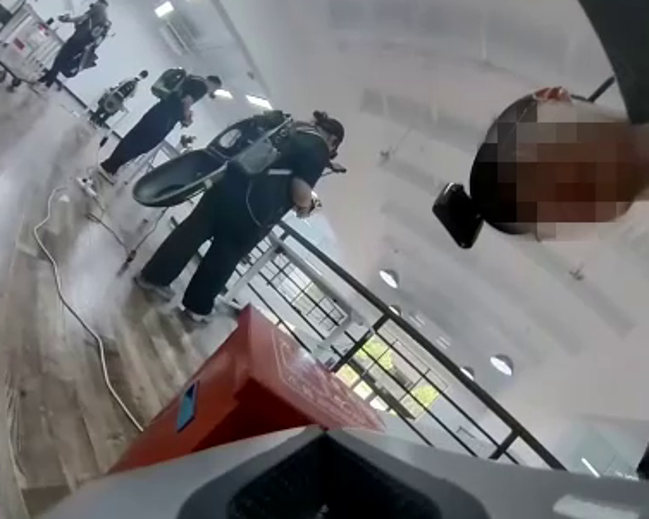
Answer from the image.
For this image, determine the depth of point [276, 342].

0.32 meters

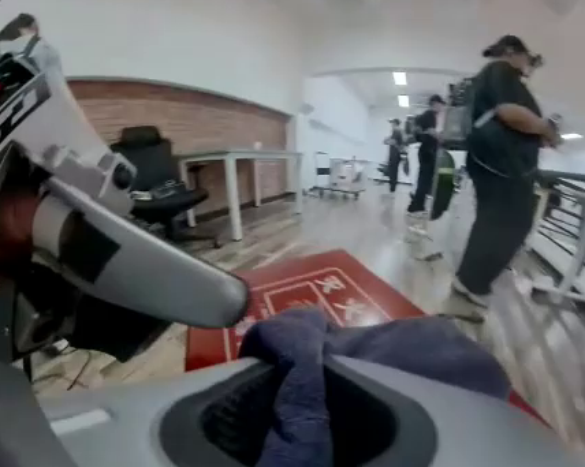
For this image, determine the depth of the red box located at [323, 280].

0.21 meters

